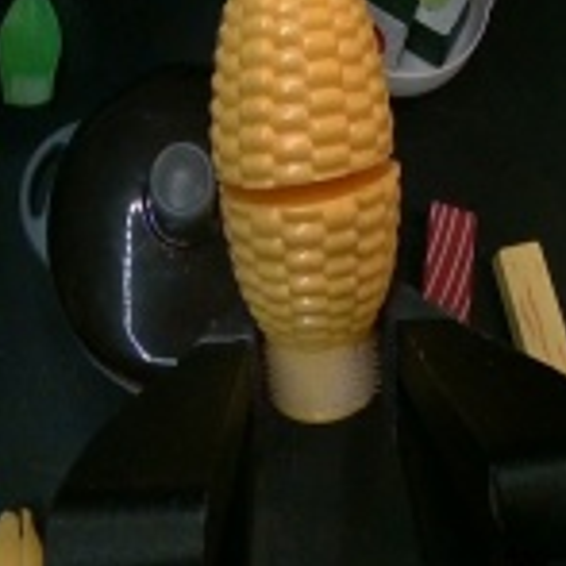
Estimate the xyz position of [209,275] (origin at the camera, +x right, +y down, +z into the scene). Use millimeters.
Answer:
(-32, -3, 268)

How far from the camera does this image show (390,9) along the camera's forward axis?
38.8 cm

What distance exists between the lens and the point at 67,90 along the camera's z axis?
38.3cm

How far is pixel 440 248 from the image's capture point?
1.169 feet

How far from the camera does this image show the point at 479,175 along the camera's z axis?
392 mm

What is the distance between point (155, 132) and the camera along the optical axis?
28.4cm

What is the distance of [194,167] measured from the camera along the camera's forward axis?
266 millimetres

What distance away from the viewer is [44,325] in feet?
1.13

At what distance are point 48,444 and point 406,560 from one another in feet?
0.64

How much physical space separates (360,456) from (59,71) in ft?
0.85

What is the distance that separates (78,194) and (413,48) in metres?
0.24

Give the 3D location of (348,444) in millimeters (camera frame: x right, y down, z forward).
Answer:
(36, 67, 340)

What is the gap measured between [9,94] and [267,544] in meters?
0.26

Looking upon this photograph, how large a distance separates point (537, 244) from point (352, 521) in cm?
16.7

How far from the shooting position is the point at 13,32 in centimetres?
36.6

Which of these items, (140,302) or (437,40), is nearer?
(140,302)

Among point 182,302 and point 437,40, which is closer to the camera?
point 182,302

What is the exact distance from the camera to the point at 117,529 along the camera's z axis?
73 millimetres

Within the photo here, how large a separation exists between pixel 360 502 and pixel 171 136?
0.578ft

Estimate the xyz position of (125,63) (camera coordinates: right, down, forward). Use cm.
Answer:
(-10.3, -10.8, 39.1)
